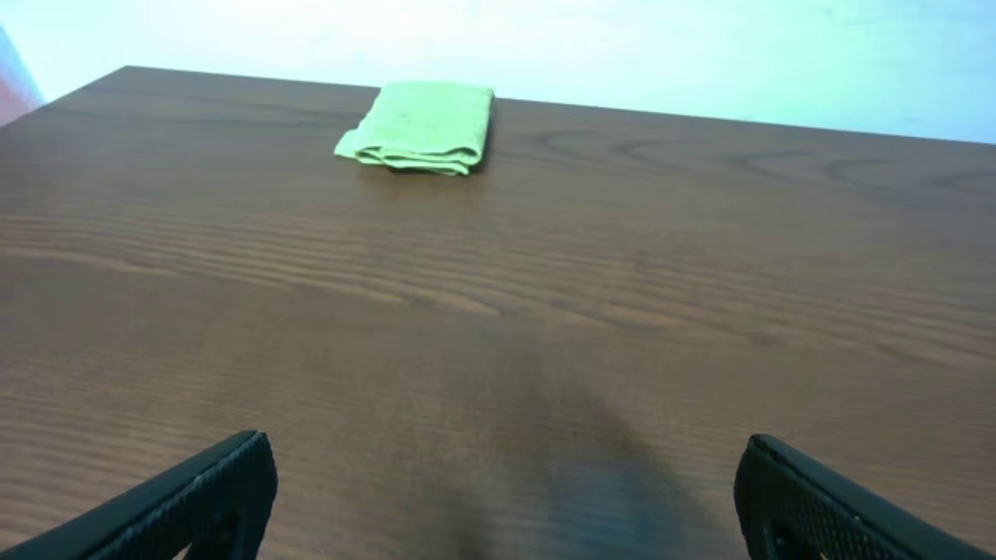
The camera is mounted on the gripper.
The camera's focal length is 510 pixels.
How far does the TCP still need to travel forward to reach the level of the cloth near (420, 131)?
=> 39.8 centimetres
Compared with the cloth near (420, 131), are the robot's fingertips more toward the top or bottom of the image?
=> bottom
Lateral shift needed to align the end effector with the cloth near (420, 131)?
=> left: 7.3 centimetres
